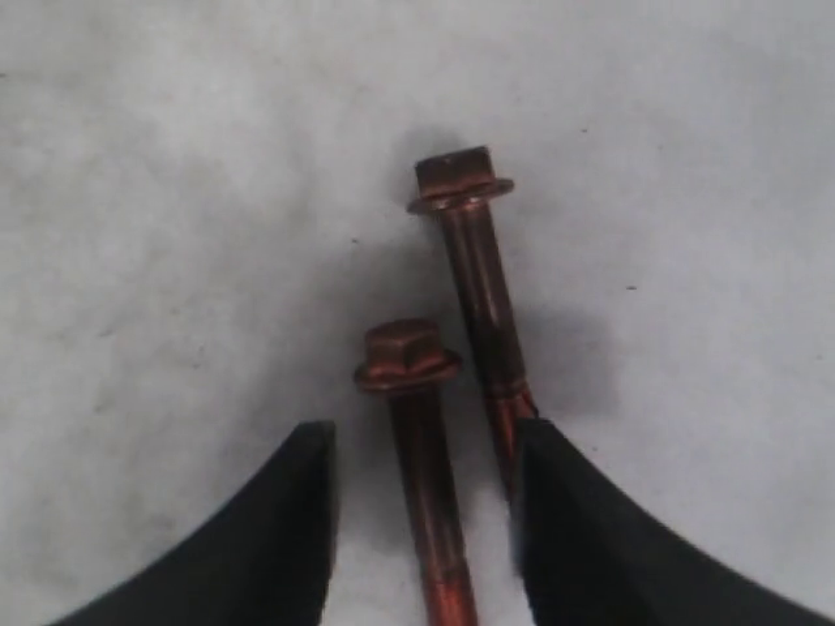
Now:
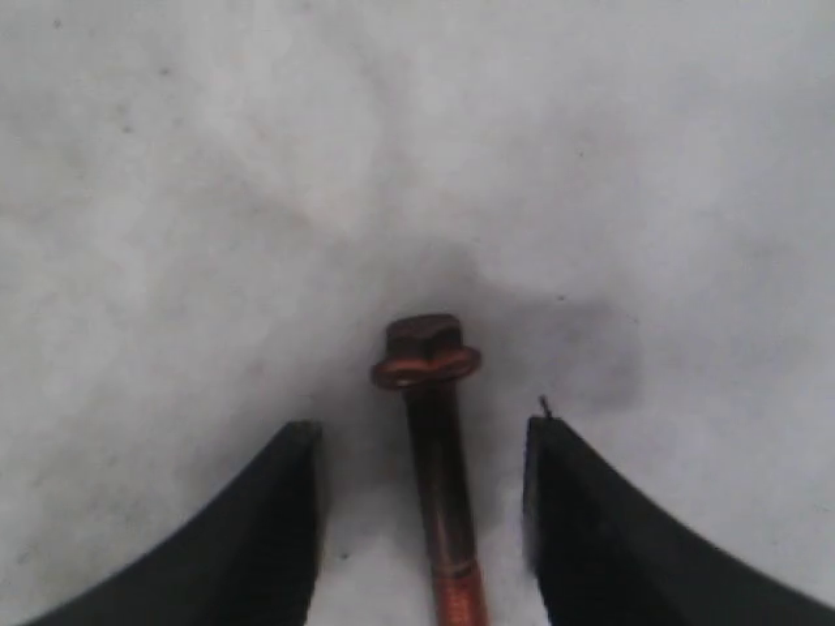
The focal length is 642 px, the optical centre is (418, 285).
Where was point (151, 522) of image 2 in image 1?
[247, 331]
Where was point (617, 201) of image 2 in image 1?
[637, 29]
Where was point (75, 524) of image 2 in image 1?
[182, 334]
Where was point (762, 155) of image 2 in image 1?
out of view
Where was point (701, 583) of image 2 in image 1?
on the gripper
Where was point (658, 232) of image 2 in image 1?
[676, 57]
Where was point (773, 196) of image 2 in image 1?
[778, 20]
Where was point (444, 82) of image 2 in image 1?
out of view
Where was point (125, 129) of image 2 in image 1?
out of view
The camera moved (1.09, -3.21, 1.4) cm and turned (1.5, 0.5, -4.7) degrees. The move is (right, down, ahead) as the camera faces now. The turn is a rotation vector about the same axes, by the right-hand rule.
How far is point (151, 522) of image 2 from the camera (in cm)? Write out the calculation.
Same point in image 1: (247, 331)
Lens distortion: small
Corrected for the turn = (247, 331) rotated by (-1.5, -0.5, 4.7) degrees = (237, 334)
Parallax in y = 334 - 522 = -188 px
Pixels from centre = 334 - 285 = 49 px
Depth = (focal length * move down - pixels from centre * move ahead) / parallax = (642 * (-3.21) - 49 * 1.4) / (-188) = (-2060.82 - 68.6) / (-188) = -2129.42 / (-188) = 11.3 cm
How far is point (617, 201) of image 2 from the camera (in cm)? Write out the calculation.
Same point in image 1: (637, 29)
Lens distortion: small
Corrected for the turn = (637, 29) rotated by (-1.5, -0.5, 4.7) degrees = (648, 67)
Parallax in y = 67 - 201 = -134 px
Pixels from centre = 67 - 285 = -218 px
Depth = (focal length * move down - pixels from centre * move ahead) / parallax = (642 * (-3.21) - (-218) * 1.4) / (-134) = (-2060.82 - (-305.2)) / (-134) = -1755.62 / (-134) = 13.1 cm
